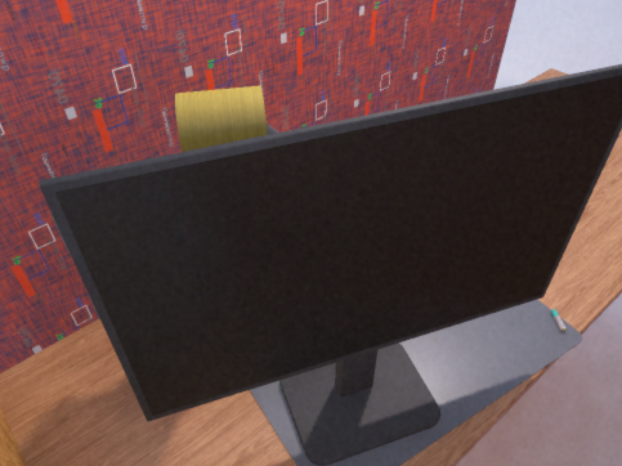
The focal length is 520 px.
The z-distance from the camera to the monitor at 338,249 is 57 cm.
The spot at 85,161 appears at a camera distance of 97 cm.
The spot at 532,331 has a depth from the camera of 92 cm.
Of the spot at 327,444 and the spot at 492,447, the one farther from the camera is the spot at 492,447.
Looking at the spot at 13,300 and the spot at 231,446, the one further back is the spot at 13,300.
Along the camera's viewing axis, the spot at 591,317 is 94 cm out.
Between the monitor at 338,249 and the spot at 85,161, the distance is 63 cm.
